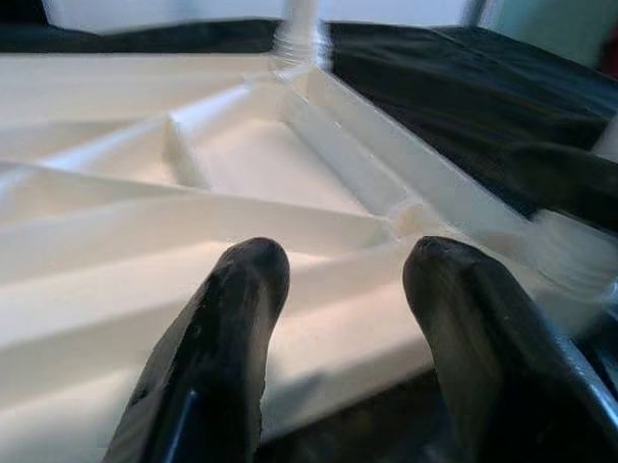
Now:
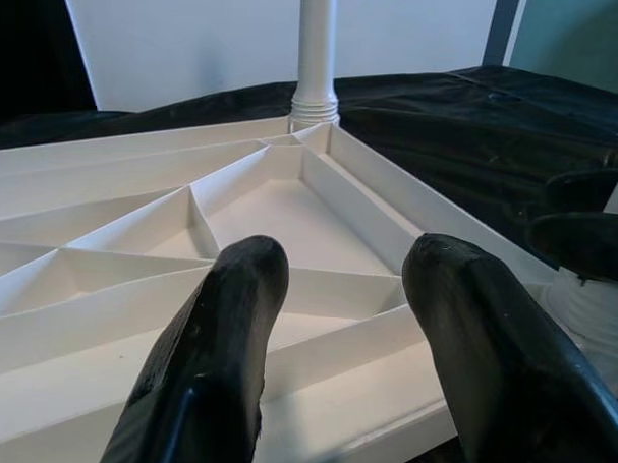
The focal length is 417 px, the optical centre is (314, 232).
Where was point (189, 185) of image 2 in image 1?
[169, 115]
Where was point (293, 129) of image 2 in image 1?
[277, 68]
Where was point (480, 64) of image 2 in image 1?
[457, 23]
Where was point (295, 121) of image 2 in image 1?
[279, 60]
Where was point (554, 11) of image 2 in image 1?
out of view
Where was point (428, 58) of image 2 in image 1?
[410, 10]
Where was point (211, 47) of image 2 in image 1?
out of view
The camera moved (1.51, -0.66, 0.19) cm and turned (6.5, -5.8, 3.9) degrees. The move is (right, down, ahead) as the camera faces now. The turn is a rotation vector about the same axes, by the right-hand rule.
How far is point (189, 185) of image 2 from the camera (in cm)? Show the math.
Match in image 1: (169, 115)
Lens distortion: small
With the camera's turn undone = (169, 115) rotated by (-6.5, 5.8, -3.9) degrees = (212, 175)
Shift in x = 212 − 189 = 23 px
Pixels from centre = 212 − 314 = -102 px
Depth = (focal length × move right − pixels from centre × move ahead) / shift = (417 × 1.51 − (-102) × 0.19) / 23 = (629.67 − (-19.38)) / 23 = 649.05 / 23 = 28.2 cm
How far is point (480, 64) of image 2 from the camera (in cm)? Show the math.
Match in image 1: (457, 23)
Lens distortion: small
With the camera's turn undone = (457, 23) rotated by (-6.5, 5.8, -3.9) degrees = (484, 62)
Shift in x = 484 − 480 = 4 px, too small to triangulate
Depth ≈ 85.0 cm
